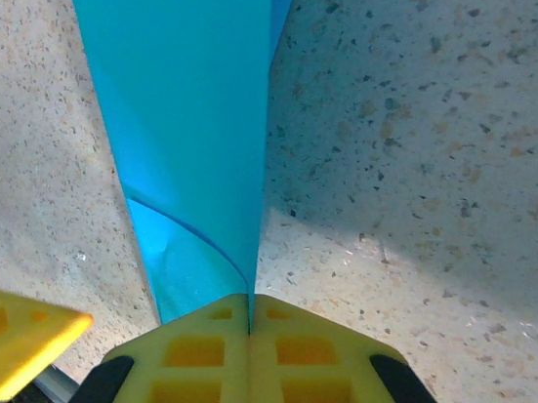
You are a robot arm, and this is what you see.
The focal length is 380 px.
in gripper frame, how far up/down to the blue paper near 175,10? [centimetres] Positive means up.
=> 6.5
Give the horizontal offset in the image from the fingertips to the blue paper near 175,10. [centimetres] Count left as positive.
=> 2.3
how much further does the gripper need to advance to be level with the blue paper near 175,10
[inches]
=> 2.4
